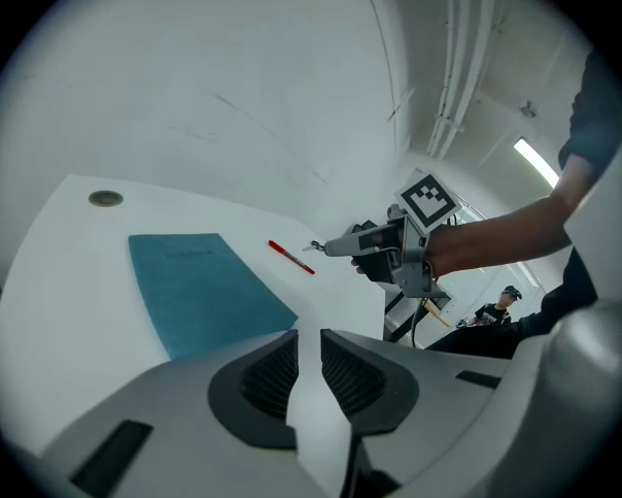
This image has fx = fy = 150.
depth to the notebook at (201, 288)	15 cm
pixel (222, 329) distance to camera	13 cm
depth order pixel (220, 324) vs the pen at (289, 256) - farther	the pen at (289, 256)
